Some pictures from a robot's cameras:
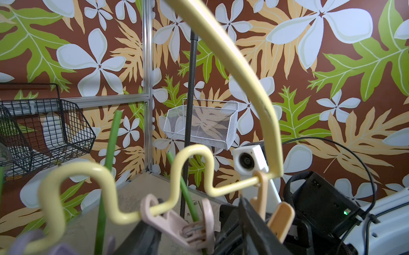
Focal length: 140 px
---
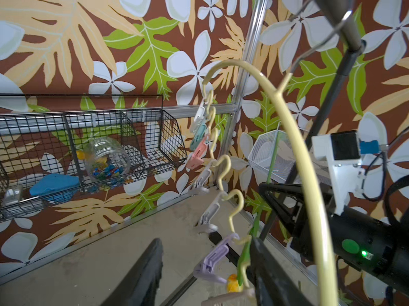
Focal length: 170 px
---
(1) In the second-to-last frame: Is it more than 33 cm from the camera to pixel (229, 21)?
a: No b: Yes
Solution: b
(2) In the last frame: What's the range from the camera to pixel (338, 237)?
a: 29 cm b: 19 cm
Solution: b
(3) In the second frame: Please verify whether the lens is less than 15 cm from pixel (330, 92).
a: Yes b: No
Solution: b
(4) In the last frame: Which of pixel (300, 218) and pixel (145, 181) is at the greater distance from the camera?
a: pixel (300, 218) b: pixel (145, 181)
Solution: b
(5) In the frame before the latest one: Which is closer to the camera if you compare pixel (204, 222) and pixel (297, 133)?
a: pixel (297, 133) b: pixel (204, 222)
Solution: b
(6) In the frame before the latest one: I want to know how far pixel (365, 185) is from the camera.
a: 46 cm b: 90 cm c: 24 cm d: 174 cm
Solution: a
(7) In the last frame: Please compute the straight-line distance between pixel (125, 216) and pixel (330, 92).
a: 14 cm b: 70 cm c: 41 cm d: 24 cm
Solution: b
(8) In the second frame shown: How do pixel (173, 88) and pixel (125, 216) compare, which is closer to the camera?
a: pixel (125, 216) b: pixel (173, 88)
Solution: b
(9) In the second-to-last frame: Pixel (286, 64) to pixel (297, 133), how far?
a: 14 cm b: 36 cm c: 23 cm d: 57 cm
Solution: c
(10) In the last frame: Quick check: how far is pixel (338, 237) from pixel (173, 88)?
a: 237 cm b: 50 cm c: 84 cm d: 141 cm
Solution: b
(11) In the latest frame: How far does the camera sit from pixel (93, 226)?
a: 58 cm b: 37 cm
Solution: a
